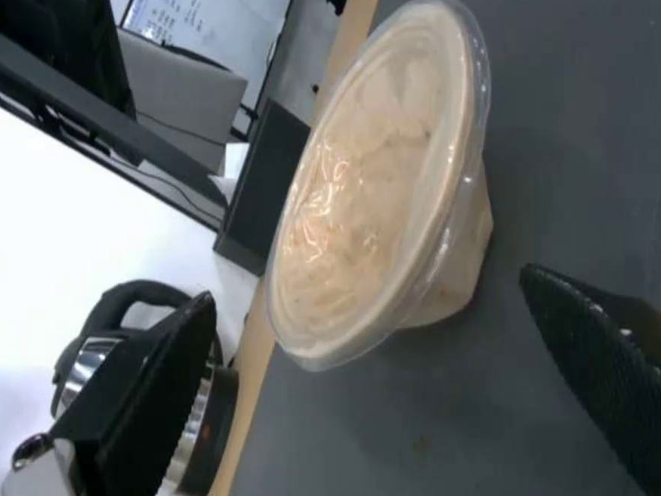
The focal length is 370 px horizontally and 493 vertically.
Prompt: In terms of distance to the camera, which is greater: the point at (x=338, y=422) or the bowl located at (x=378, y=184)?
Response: point at (x=338, y=422)

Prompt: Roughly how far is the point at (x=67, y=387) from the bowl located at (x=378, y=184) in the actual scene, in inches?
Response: 17.4

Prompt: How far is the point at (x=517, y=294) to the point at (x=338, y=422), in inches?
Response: 5.9

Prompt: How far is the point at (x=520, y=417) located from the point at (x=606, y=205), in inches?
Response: 2.7

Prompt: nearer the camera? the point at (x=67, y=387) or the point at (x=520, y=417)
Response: point at (x=520, y=417)

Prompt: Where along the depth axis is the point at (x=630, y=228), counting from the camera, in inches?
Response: 4.9

